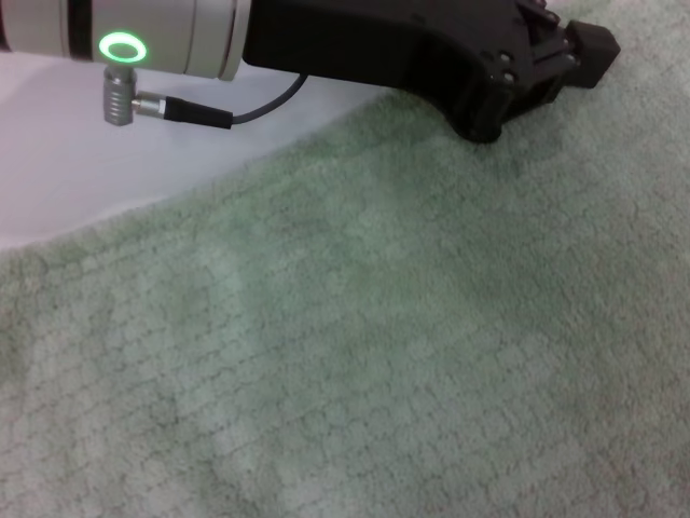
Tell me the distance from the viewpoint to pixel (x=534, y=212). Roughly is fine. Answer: About 241 millimetres
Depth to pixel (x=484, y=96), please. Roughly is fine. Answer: About 221 millimetres
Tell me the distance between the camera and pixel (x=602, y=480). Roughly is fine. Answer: About 200 millimetres
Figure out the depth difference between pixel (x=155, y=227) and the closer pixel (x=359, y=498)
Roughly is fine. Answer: About 50 millimetres
